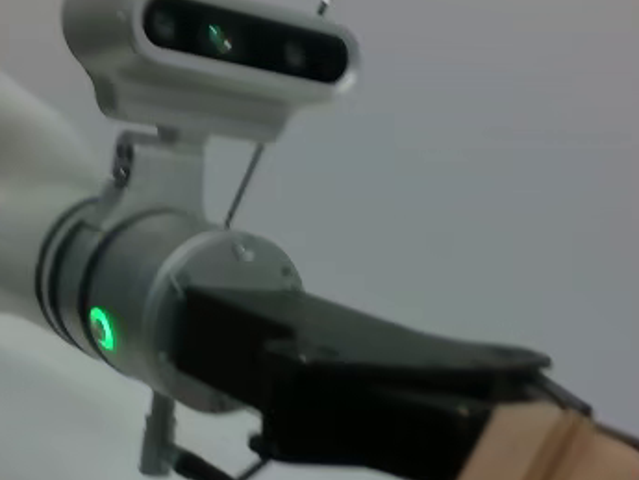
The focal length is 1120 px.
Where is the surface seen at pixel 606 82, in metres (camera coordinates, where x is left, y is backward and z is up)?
(-0.187, -0.750, 0.102)

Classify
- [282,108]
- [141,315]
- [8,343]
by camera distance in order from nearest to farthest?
[141,315] → [282,108] → [8,343]

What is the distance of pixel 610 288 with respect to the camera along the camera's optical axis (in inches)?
31.05

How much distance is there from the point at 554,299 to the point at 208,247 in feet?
1.679

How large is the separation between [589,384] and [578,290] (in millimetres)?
73

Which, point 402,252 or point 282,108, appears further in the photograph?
point 402,252

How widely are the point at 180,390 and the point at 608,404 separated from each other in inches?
21.93

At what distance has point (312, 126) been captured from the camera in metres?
0.762

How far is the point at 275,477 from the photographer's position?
726mm

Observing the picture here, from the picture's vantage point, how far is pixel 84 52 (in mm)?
343

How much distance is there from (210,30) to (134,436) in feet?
1.344

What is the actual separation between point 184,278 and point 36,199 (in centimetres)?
11.4

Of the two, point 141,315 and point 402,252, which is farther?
point 402,252

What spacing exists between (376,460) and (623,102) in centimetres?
55.6

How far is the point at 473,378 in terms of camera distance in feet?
0.826

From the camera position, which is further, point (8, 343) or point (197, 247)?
point (8, 343)

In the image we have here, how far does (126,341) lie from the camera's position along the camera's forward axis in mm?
324

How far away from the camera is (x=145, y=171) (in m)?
0.356

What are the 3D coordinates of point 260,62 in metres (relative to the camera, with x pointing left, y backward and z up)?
(0.018, -0.345, 0.054)

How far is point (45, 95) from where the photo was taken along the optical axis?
75.4 cm

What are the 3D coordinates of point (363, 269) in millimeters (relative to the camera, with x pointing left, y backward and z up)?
(-31, -790, -21)

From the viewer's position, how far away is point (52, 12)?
29.12 inches

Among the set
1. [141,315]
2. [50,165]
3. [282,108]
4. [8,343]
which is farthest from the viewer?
[8,343]
